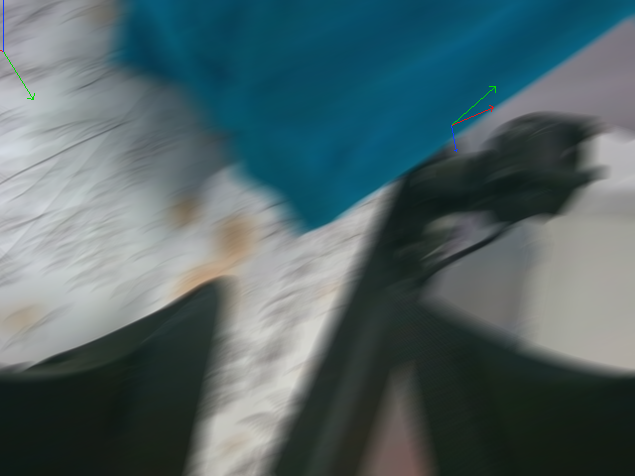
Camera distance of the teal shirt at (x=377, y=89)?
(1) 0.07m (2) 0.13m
(2) 0.13m
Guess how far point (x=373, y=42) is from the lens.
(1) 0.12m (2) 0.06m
(1) 0.12m
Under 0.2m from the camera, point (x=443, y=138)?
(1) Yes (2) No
(1) Yes
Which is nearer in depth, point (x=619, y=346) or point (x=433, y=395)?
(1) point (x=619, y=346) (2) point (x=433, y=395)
(2) point (x=433, y=395)
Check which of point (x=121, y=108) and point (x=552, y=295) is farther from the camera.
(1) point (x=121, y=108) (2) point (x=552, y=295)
(2) point (x=552, y=295)
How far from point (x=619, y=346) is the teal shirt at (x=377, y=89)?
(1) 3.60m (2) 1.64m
(2) 1.64m
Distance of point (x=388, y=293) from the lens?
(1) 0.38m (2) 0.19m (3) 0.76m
(1) 0.38m
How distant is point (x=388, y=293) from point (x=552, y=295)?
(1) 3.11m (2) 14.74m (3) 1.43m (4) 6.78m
(3) 1.43m
